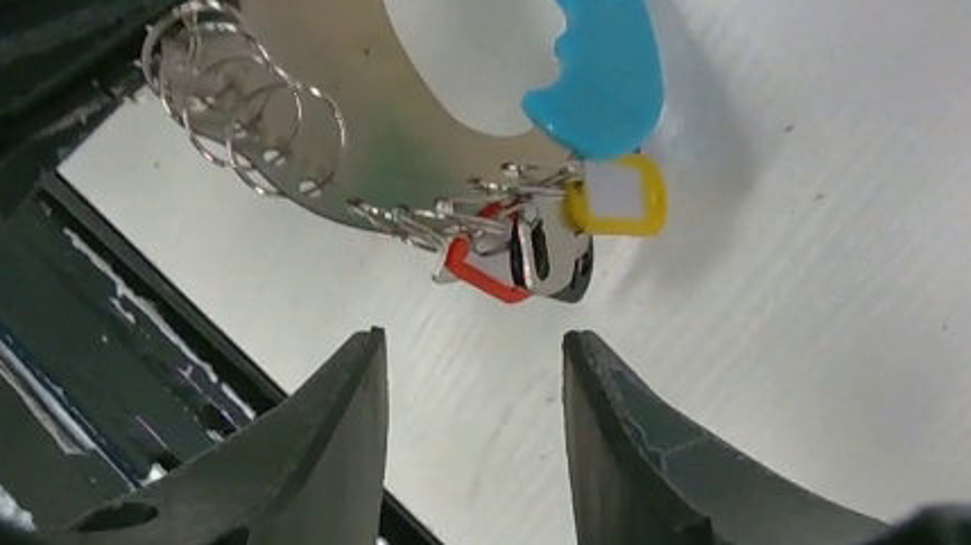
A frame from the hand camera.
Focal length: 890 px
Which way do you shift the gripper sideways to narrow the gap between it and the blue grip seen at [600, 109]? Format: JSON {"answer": "right"}
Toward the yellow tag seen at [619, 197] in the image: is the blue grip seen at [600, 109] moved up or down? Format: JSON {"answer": "down"}
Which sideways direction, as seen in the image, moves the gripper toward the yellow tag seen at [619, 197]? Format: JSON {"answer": "right"}
